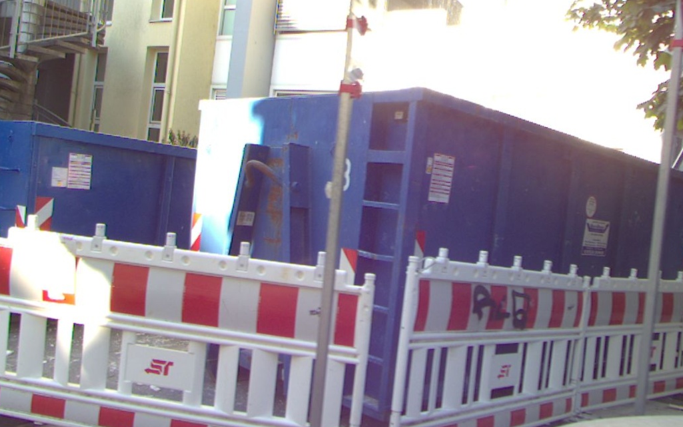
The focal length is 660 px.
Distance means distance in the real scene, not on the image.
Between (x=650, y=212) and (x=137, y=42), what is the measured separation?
11185 millimetres

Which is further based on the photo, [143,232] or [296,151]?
[143,232]

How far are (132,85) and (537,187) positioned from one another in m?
11.2

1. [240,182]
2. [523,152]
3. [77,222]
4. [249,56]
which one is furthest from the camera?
[249,56]

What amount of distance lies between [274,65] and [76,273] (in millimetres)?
10193

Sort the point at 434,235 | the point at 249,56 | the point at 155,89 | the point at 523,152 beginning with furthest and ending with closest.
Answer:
the point at 155,89
the point at 249,56
the point at 523,152
the point at 434,235

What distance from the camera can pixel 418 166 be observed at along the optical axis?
3.85 m

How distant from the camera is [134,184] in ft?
20.4

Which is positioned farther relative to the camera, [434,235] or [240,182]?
[240,182]

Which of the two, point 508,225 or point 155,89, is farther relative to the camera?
point 155,89

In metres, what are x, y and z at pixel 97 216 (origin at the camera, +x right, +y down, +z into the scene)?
(-2.15, 0.03, 5.96)

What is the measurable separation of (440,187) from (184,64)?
10482 millimetres

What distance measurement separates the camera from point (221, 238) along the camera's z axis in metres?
5.18

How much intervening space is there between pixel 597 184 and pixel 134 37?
1131 centimetres

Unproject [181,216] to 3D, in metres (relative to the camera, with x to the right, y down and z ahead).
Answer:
(-1.58, 0.03, 6.66)

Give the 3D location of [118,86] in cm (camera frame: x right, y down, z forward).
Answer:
(-470, -258, 1427)

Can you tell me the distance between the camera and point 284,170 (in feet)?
14.3

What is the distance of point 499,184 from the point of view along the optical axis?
4.47m

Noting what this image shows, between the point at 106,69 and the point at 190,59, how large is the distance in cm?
218

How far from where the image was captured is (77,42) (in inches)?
469

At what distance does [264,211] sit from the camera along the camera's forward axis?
4.82m

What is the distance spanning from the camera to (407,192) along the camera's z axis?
12.6 ft

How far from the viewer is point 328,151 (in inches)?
171
